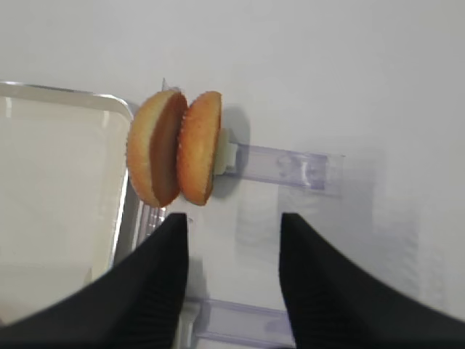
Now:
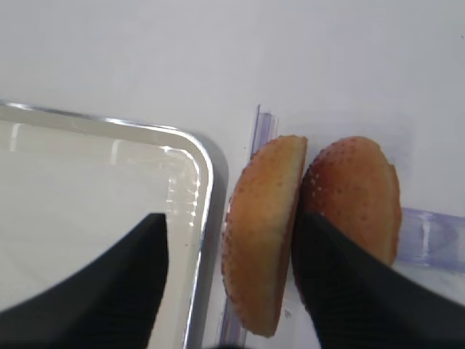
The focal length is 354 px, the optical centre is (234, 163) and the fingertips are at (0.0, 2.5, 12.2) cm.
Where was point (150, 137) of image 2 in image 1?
[97, 104]
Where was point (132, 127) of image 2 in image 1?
[84, 95]
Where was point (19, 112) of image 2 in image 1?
[7, 87]
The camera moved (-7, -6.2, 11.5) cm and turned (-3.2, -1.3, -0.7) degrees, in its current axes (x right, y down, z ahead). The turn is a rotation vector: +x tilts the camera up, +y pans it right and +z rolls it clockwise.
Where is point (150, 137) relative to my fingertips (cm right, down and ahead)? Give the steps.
Match in image 1: (97, 104)
Lens distortion: small
Corrected for the turn = (97, 104) rotated by (3.2, 1.3, 0.7) degrees = (106, 82)
Parallax in y = 82 − 137 = -55 px
Pixels from centre = 82 − 163 = -81 px
Depth = (focal length × move down − pixels from centre × move ahead) ÷ parallax = (354 × (-6.2) − (-81) × 11.5) ÷ (-55) = (-2194.8 − (-931.5)) ÷ (-55) = -1263.3 ÷ (-55) = 23.0 cm
Right of the camera = (x − centre x) × depth ÷ focal length = (150 − 234) × 23.0 ÷ 354 = -5.5 cm
Down from the camera = (y − centre y) × depth ÷ focal length = (137 − 163) × 23.0 ÷ 354 = -1.7 cm
Offset = (right, down, depth) − fingertips = (-5.5, -1.7, 23.0) − (0.0, 2.5, 12.2) = (-5.5, -4.2, 10.8) cm
Is that point where the fingertips would close? no
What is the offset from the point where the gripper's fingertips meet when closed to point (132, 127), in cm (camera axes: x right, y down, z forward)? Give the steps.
Match in image 1: (84, 95)
Lens distortion: small
Corrected for the turn = (84, 95) rotated by (3.2, 1.3, 0.7) degrees = (93, 73)
Parallax in y = 73 − 127 = -54 px
Pixels from centre = 73 − 163 = -90 px
Depth = (focal length × move down − pixels from centre × move ahead) ÷ parallax = (354 × (-6.2) − (-90) × 11.5) ÷ (-54) = (-2194.8 − (-1035)) ÷ (-54) = -1159.8 ÷ (-54) = 21.5 cm
Right of the camera = (x − centre x) × depth ÷ focal length = (132 − 234) × 21.5 ÷ 354 = -6.2 cm
Down from the camera = (y − centre y) × depth ÷ focal length = (127 − 163) × 21.5 ÷ 354 = -2.2 cm
Offset = (right, down, depth) − fingertips = (-6.2, -2.2, 21.5) − (0.0, 2.5, 12.2) = (-6.2, -4.7, 9.3) cm
Is that point where the fingertips would close? no
